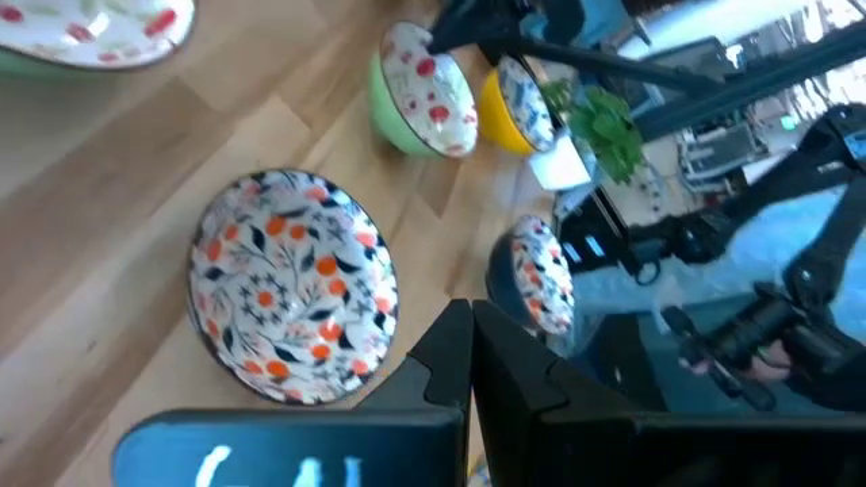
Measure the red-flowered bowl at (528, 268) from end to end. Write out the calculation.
Physical size ≈ 10.9 cm
Endpoints: (519, 219), (536, 329)
Size in the image = √((536 − 519)² + (329 − 219)²) = 111 px
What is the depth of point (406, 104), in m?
0.411
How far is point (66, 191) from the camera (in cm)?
20.0
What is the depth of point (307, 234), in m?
0.267
